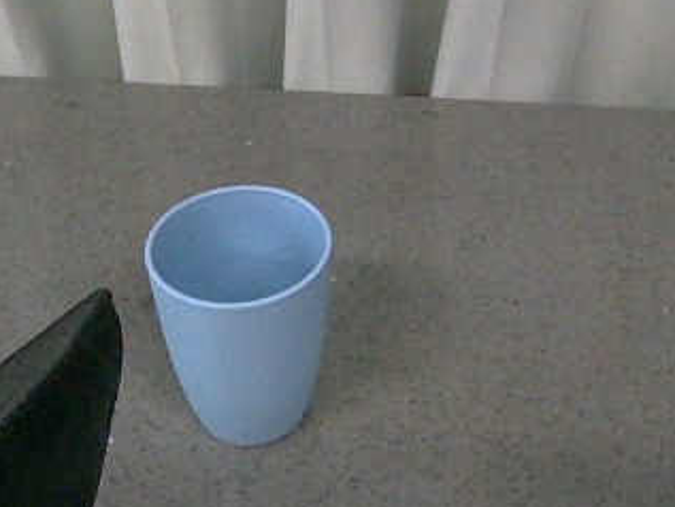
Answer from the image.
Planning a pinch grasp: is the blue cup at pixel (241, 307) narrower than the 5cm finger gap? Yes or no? no
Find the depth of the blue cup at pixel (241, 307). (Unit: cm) 33.0cm
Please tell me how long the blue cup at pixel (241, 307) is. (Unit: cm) 12.0cm
